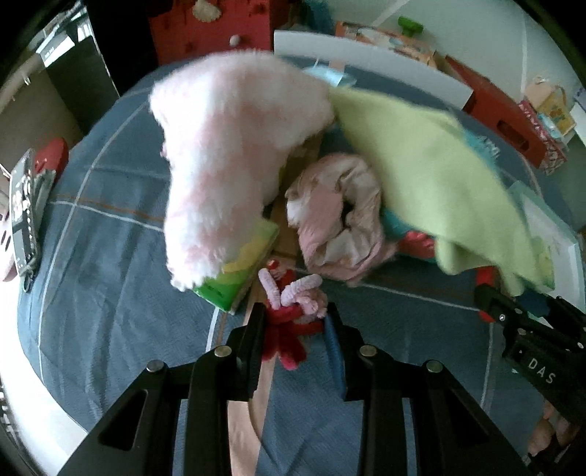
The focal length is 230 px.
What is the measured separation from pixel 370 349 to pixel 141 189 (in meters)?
0.21

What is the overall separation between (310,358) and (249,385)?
0.07m

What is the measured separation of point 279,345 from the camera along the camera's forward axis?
10.7cm

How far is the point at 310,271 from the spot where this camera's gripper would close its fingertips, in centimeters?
2.6

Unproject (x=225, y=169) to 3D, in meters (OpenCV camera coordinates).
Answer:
(-0.023, -0.029, 0.072)

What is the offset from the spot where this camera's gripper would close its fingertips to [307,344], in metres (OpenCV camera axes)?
(0.010, 0.023, 0.003)

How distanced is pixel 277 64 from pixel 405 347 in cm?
18.5

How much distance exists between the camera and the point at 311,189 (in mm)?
128

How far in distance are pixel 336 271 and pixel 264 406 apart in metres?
0.10

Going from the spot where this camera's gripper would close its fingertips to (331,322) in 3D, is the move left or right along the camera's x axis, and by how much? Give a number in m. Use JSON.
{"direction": "right", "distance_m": 0.018}

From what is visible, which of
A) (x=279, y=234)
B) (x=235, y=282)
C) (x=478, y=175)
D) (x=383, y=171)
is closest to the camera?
(x=478, y=175)

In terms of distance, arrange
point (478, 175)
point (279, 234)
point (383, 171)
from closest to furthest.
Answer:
point (478, 175), point (383, 171), point (279, 234)

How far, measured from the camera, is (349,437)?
0.11m

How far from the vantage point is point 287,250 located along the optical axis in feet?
0.51

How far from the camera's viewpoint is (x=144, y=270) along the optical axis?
14.5 centimetres

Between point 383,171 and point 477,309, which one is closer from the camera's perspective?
point 383,171

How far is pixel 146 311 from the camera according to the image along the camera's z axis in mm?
135

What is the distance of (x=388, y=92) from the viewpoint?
0.792 feet

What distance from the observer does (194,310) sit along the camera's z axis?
0.14 metres

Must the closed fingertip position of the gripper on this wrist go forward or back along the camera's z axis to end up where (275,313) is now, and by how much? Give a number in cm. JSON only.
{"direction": "back", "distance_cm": 2.2}

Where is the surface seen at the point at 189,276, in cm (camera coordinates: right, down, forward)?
(-4.3, 1.0, 8.7)

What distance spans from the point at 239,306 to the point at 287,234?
0.06 meters

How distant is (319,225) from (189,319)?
0.10 m

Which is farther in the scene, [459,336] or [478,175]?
[459,336]

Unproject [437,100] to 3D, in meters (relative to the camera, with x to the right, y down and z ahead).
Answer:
(0.249, -0.261, 0.259)

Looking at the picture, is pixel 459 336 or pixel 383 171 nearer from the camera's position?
pixel 383 171

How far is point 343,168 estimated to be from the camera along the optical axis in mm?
120
